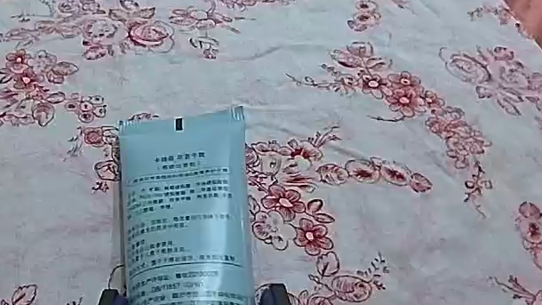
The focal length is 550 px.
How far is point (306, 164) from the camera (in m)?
0.157
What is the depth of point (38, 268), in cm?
13.8
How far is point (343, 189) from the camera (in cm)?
15.1
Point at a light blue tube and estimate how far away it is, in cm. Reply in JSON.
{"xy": [180, 169], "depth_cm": 13.8}
